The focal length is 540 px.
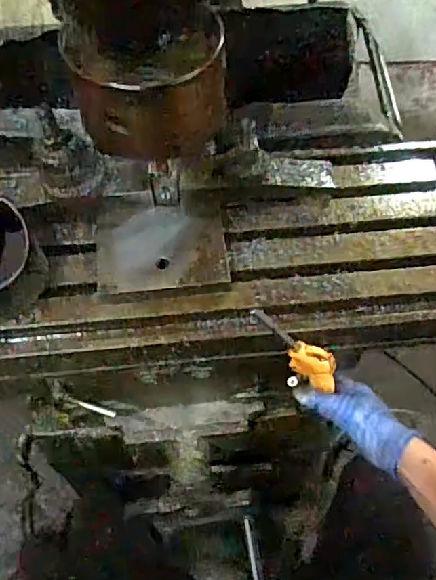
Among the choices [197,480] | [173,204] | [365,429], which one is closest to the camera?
[365,429]

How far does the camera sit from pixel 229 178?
0.584 m

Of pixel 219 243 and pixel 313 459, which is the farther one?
pixel 313 459

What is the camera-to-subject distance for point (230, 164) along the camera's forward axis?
0.579m

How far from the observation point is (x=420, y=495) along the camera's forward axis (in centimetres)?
47.3

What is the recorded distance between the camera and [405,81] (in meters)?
1.855

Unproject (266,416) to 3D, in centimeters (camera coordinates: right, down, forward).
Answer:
(5.9, 15.4, 65.1)

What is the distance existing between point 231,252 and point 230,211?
50mm

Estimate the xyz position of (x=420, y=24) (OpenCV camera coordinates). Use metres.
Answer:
(0.616, -0.803, 1.690)

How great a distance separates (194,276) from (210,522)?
11.93 inches

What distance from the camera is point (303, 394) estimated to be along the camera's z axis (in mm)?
566

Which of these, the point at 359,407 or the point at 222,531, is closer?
the point at 359,407

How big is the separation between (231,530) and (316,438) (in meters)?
0.149

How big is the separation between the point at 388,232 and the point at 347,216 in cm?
5.0

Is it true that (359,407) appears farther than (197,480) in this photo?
No

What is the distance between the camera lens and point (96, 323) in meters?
0.545

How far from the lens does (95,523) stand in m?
0.620

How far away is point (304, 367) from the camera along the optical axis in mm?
532

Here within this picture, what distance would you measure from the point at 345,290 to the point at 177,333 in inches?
6.88

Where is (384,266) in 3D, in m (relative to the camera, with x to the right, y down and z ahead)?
(0.174, -0.024, 0.565)

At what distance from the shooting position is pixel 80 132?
1.721 feet

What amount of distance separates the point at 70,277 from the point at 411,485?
15.30 inches

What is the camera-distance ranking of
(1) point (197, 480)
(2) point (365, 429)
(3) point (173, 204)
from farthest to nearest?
(1) point (197, 480) → (3) point (173, 204) → (2) point (365, 429)
